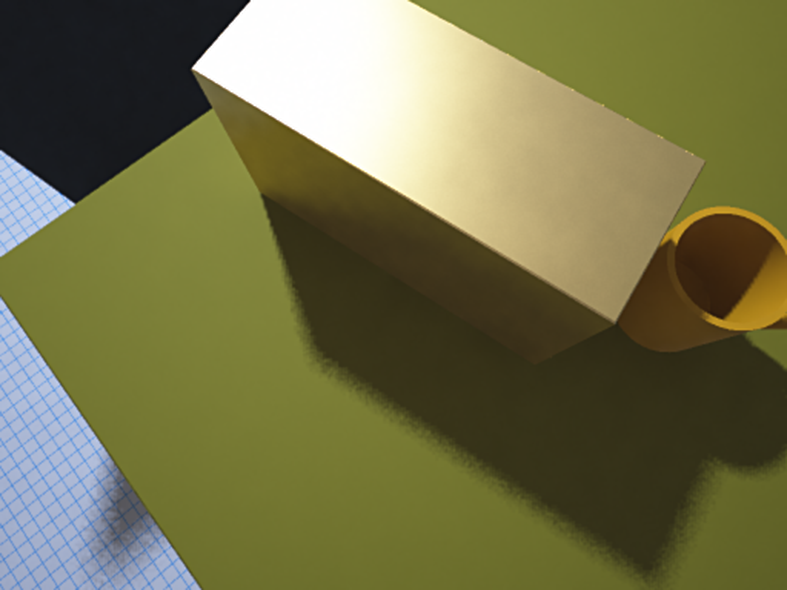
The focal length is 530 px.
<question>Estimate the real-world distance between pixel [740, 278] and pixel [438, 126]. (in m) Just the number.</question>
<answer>0.22</answer>
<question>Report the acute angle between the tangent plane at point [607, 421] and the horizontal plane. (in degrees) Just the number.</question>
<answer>0</answer>
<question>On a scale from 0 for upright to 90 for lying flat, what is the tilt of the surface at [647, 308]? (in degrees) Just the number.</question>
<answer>1</answer>
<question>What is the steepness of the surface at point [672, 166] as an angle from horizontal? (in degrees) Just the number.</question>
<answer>0</answer>
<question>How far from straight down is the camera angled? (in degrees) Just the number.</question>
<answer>15</answer>
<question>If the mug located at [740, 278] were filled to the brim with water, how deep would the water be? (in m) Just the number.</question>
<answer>0.07</answer>
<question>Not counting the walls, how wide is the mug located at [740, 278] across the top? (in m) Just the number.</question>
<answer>0.06</answer>
